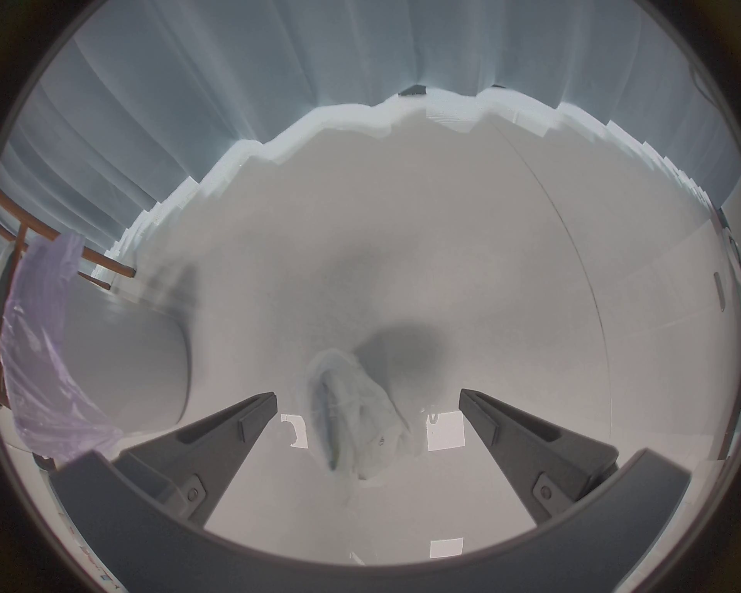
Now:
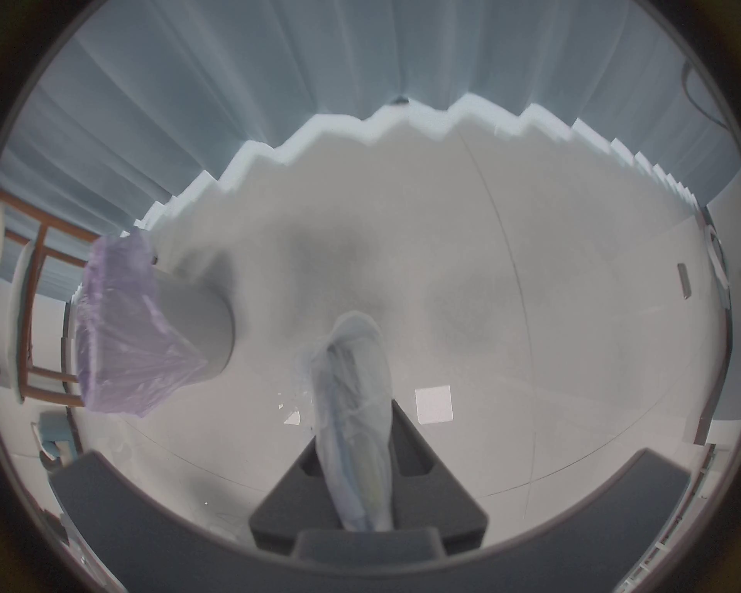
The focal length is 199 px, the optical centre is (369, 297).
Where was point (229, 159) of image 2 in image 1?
[215, 160]
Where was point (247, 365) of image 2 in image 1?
hidden
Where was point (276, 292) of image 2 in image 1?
[242, 325]
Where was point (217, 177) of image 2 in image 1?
[198, 181]
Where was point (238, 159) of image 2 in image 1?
[227, 160]
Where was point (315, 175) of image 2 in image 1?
[310, 170]
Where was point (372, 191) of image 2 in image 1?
[383, 186]
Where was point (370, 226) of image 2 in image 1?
[381, 232]
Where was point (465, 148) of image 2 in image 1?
[500, 139]
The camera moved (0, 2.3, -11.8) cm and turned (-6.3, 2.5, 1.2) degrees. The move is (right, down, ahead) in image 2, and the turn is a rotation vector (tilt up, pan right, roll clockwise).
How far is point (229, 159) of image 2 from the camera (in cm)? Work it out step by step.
In image 1: (215, 160)
Lens distortion: too large to triangulate
Depth ≈ 39.5 cm
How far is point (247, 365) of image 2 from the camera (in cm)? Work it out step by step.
In image 1: hidden, so can't triangulate
Depth ≈ 31.5 cm
